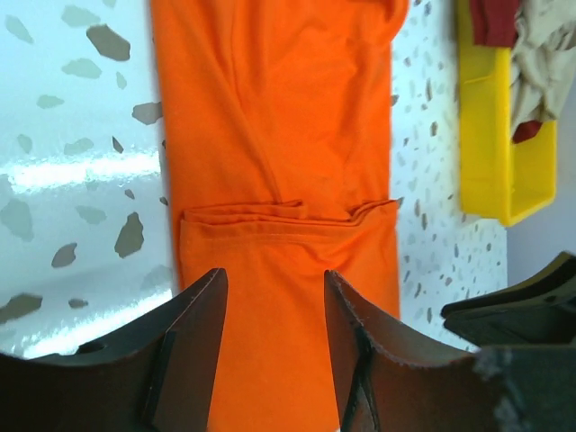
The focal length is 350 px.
1. how far away is the point at 8,158 from the camera in this shot
[a] 15.6cm
[b] 33.9cm
[a] 15.6cm
2. how far away is the point at 27,257 from the camera in this shot
[a] 30.9cm
[b] 16.2cm
[b] 16.2cm
3. how far away is the point at 490,353 from the camera in this shot
[a] 7.3cm
[b] 34.3cm
[c] 15.8cm
[d] 3.4cm
[d] 3.4cm
4. how far away is the point at 346,112 from the camera in this shot
[a] 15.8cm
[b] 29.0cm
[b] 29.0cm
5. how far away is the point at 114,187 from the camera in this shot
[a] 10.1cm
[b] 18.7cm
[b] 18.7cm
